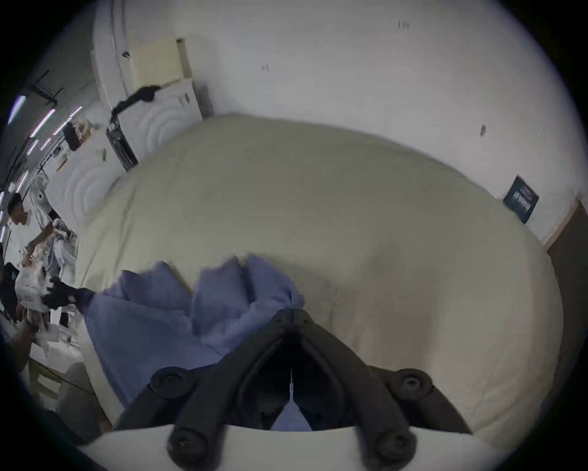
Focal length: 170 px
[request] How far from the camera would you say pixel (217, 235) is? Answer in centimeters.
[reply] Roughly 29.8 centimeters from the viewpoint.
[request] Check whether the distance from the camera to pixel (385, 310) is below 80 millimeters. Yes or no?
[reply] No.
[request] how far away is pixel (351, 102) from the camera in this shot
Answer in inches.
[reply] 21.1 inches or so.
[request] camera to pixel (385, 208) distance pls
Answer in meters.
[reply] That's 0.307 meters.
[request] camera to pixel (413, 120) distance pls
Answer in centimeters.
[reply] Roughly 44.2 centimeters from the viewpoint.
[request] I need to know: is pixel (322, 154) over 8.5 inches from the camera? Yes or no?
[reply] Yes.
